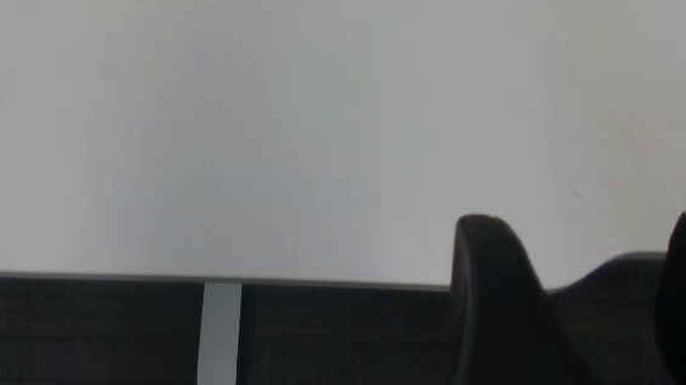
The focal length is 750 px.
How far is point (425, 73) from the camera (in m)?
0.531
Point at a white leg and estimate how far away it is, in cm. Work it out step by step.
Position in the image: (219, 335)
Opposite edges: (199, 332), (238, 335)
Size in the image = √((238 - 199)² + (335 - 332)²) = 39 px
Real size ≈ 6.1 cm
Distance = focal length · real size / size in the image = 750 · 6.1 / 39 = 117.3 cm
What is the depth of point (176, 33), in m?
0.548
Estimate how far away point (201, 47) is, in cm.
54.3
